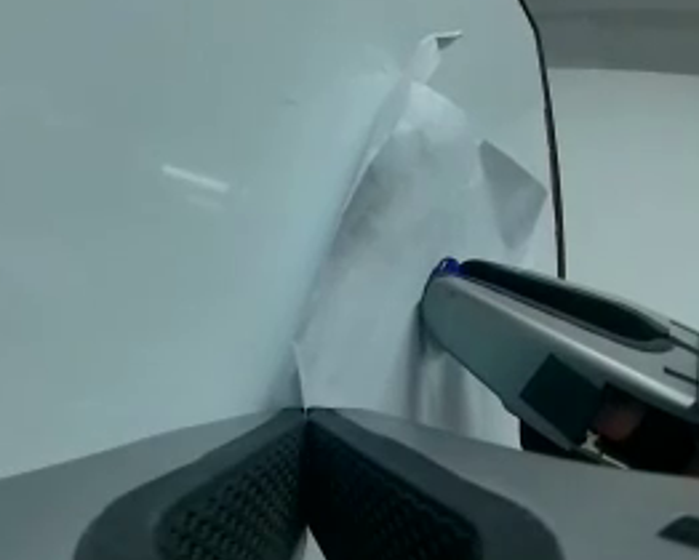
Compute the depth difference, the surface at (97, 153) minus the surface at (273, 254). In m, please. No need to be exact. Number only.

-0.04

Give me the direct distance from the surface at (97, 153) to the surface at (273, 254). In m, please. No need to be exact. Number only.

0.05

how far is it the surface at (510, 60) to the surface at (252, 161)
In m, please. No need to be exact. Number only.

0.35

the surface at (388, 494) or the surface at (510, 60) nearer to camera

surface at (388, 494)

